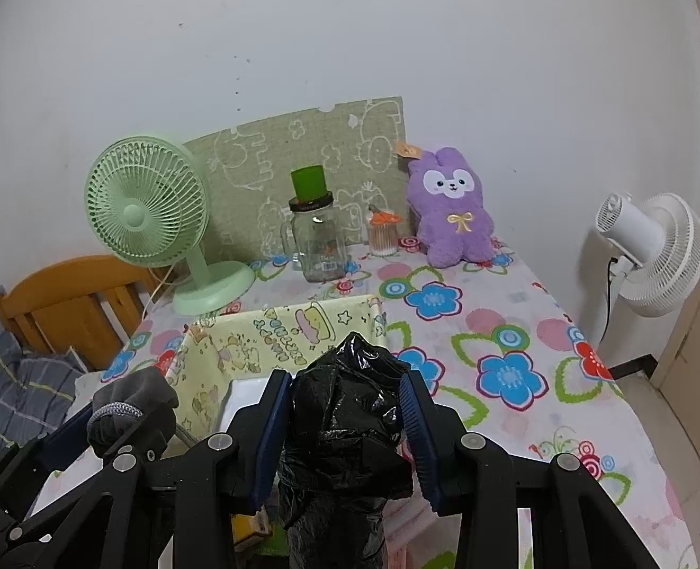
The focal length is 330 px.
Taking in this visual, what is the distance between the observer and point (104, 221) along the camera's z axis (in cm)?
38.6

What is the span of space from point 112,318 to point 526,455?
3.208ft

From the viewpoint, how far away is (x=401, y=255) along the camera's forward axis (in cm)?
58.8

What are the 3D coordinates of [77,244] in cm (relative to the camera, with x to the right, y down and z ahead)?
(-71.3, -11.4, 63.0)

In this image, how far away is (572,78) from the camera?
1.550ft

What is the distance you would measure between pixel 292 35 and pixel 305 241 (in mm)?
390

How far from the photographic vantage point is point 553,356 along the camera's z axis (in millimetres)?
318

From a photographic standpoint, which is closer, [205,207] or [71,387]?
[205,207]

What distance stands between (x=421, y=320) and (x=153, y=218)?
396 mm

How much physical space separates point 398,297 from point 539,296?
8.32 inches

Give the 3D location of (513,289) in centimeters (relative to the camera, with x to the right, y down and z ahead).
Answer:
(24.1, 0.6, 44.0)

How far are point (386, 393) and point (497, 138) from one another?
0.625m

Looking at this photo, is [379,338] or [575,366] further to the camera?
[575,366]

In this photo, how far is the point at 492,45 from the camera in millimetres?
459

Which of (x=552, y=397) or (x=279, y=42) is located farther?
(x=279, y=42)

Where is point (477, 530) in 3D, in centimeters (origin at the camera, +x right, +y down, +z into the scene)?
(2.4, 4.4, 4.4)

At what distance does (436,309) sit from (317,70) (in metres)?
0.459

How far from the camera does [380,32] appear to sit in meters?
0.457

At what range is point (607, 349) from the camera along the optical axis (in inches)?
34.32

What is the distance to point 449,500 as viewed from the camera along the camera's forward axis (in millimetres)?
58

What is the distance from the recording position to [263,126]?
547 mm

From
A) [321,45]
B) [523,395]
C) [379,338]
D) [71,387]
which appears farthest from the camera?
[71,387]

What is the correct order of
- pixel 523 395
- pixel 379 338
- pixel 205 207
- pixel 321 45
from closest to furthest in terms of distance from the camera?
pixel 379 338, pixel 523 395, pixel 205 207, pixel 321 45
